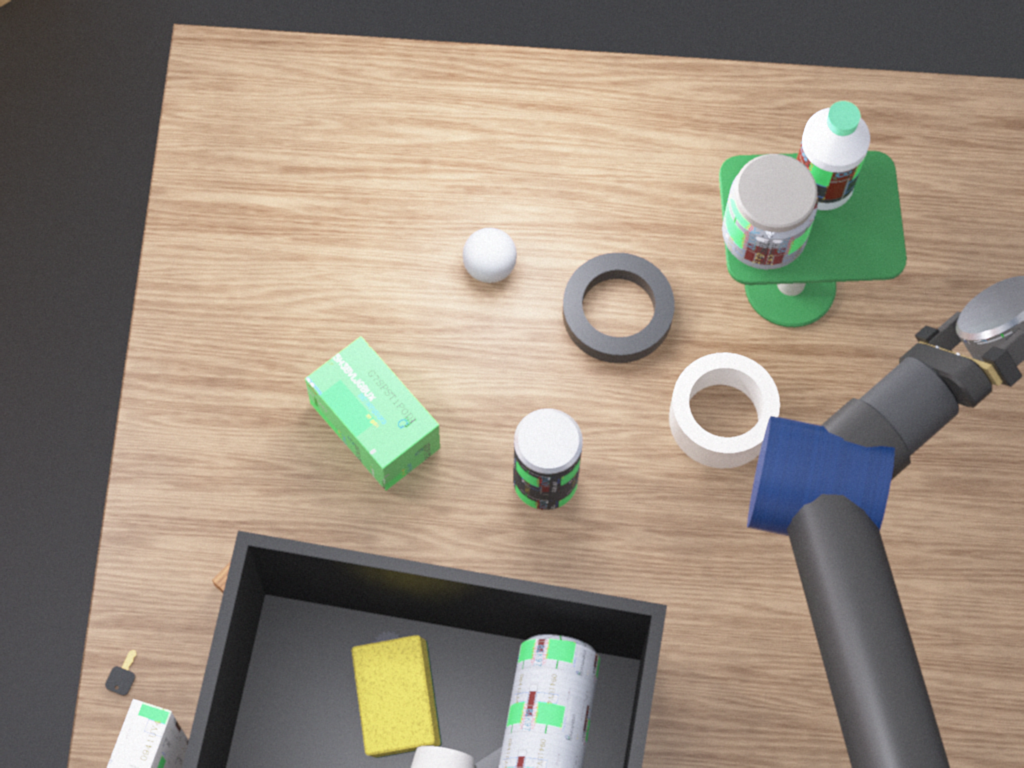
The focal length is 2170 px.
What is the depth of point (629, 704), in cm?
210.9
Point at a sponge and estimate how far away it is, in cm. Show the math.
Location: (396, 696)
Edge pixels: (388, 640), (404, 752)
Size in pixels = √((404 − 388)² + (752 − 640)²) = 113 px
Physical size ≈ 10.7 cm
Distance from the camera = focal length × physical size ÷ size in pixels = 2170 × 10.7 ÷ 113 = 205.5 cm
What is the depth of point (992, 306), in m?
1.876
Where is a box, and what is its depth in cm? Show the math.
Location: (373, 413)
Edge pixels: (328, 361), (418, 465)
Size in pixels = √((418 − 328)² + (465 − 361)²) = 138 px
Physical size ≈ 13.8 cm
Distance from the camera = focal length × physical size ÷ size in pixels = 2170 × 13.8 ÷ 138 = 217.0 cm
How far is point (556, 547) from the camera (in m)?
2.170
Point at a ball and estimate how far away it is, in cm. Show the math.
Location: (489, 255)
Edge pixels: (490, 228), (490, 282)
Size in pixels = 282 − 228 = 54 px
Physical size ≈ 5.6 cm
Distance from the camera = focal length × physical size ÷ size in pixels = 2170 × 5.6 ÷ 54 = 225.0 cm
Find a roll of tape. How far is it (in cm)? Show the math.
Location: (732, 376)
Edge pixels: (697, 461), (747, 358)
Size in pixels = √((747 − 697)² + (461 − 358)²) = 114 px
Physical size ≈ 11.5 cm
Distance from the camera = focal length × physical size ÷ size in pixels = 2170 × 11.5 ÷ 114 = 218.9 cm
